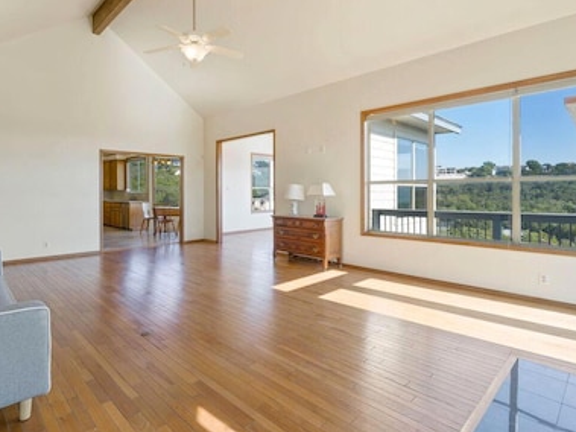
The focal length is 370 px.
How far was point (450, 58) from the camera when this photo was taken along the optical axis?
4504 millimetres

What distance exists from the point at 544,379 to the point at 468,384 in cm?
49

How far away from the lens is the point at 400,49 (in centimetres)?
463

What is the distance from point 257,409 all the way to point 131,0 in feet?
17.5

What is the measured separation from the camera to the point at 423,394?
238 centimetres

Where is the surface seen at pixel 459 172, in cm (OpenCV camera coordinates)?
(204, -56, 477)

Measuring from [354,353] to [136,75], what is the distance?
20.5ft

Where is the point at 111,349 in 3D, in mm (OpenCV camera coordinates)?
(-1353, 999, 2706)

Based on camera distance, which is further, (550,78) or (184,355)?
(550,78)

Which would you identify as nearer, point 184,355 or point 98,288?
point 184,355

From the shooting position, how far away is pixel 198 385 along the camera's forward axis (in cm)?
230

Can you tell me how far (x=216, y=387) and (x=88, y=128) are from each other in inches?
216

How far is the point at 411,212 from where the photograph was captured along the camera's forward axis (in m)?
5.27

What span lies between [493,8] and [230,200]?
6.63 m

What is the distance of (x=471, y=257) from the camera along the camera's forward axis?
182 inches

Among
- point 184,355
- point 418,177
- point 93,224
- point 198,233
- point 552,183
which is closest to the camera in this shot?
point 184,355

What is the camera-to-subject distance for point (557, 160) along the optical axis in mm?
4118

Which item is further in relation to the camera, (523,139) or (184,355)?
(523,139)

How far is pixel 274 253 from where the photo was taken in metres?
6.26

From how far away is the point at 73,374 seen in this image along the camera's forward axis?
2322mm

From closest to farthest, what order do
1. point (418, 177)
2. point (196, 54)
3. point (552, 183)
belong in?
point (196, 54) < point (552, 183) < point (418, 177)

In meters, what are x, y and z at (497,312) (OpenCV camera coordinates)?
(1.93, 0.88, 3.85)

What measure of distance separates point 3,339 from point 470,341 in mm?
3157
